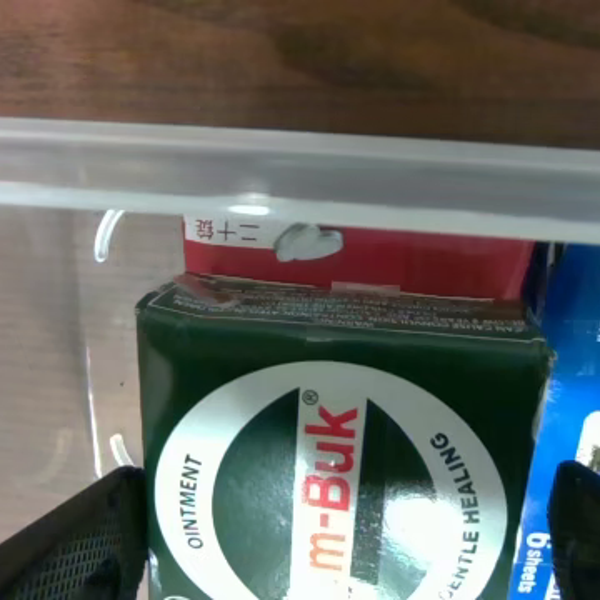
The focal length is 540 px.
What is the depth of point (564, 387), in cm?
11.6
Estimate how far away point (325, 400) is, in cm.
7.9
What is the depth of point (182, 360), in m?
0.079
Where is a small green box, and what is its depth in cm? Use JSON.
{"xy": [339, 409], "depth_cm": 7.9}
